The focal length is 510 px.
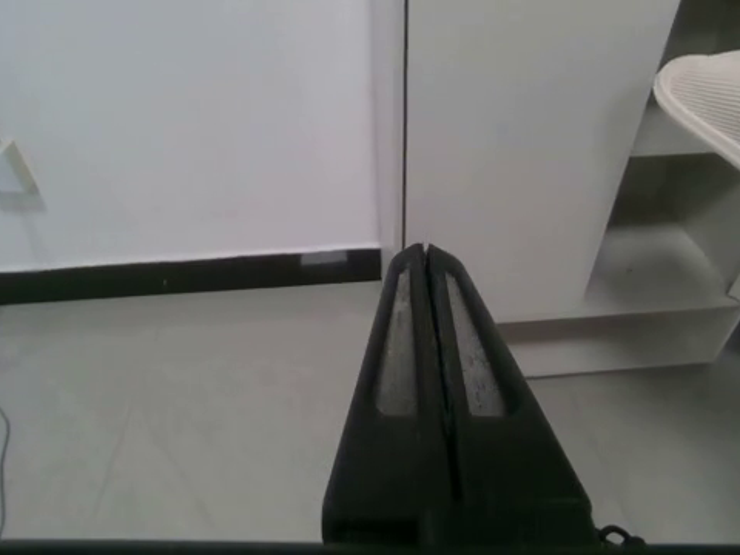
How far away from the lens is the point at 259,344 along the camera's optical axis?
2.560ft

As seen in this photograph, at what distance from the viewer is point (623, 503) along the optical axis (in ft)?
1.949

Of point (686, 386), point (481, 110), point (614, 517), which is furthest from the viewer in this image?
point (686, 386)

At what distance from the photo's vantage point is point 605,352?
2.436 ft

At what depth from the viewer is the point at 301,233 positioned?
81.2 cm

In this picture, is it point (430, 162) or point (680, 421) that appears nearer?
point (430, 162)

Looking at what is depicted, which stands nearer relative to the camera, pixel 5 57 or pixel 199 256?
pixel 5 57

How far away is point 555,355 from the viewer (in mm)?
736

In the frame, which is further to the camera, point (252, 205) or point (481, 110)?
point (252, 205)

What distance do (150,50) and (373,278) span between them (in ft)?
1.494

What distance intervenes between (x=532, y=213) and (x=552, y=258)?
7.3 cm

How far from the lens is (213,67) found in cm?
65.5

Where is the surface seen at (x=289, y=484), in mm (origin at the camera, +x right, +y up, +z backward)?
(-101, -257, -625)

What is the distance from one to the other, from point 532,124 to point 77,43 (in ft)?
1.817

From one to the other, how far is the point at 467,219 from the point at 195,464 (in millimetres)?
459

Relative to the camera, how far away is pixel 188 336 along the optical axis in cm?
79.3

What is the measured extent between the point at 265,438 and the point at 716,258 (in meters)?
0.655

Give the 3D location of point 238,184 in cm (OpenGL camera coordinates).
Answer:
(-19.6, 13.8, -75.4)

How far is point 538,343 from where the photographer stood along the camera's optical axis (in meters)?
0.732

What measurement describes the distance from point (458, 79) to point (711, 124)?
198 millimetres

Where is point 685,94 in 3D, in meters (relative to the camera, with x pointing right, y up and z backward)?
(0.212, 0.123, -0.334)

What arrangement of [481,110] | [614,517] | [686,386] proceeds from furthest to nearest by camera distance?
[686,386]
[614,517]
[481,110]

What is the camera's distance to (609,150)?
0.491m
